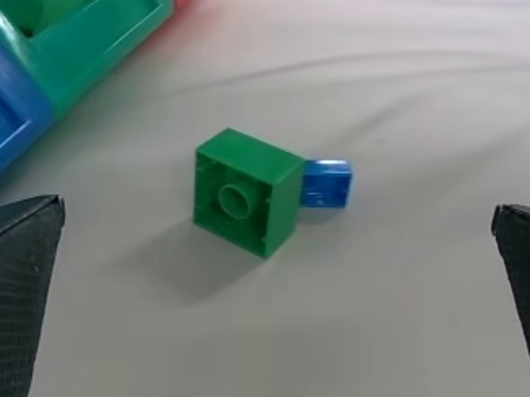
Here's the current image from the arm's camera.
The real width of the green block at (245, 179) is roughly 4 cm.
The distance from the camera to the green block at (245, 179) is 21 cm.
